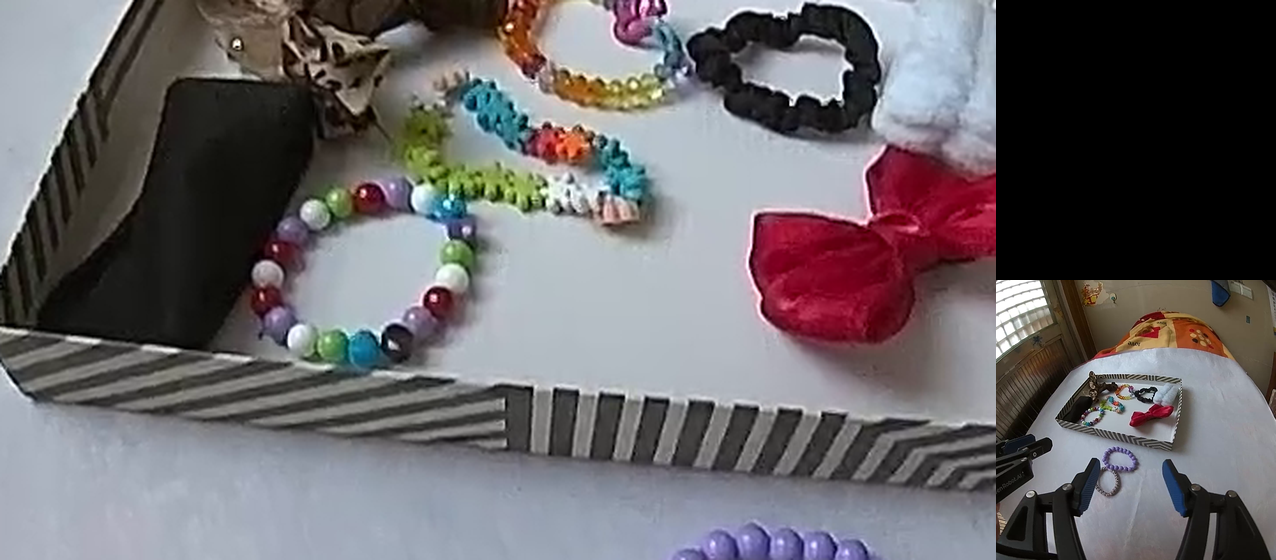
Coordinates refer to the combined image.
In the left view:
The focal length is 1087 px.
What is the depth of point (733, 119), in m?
0.37
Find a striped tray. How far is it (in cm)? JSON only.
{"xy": [551, 424], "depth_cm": 27.5}
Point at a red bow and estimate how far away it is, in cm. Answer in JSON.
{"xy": [904, 244], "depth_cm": 30.7}
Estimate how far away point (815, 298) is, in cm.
29.8
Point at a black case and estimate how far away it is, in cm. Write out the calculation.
Pixel: (189, 221)
Endpoints: (140, 188), (261, 259)
Span in the image = sqrt((261 - 140)**2 + (259 - 188)**2) = 140 px
Actual span ~ 4.2 cm
Distance = focal length * actual span / span in the image = 1087 * 4.2 / 140 = 32.6 cm
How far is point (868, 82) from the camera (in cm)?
35.9
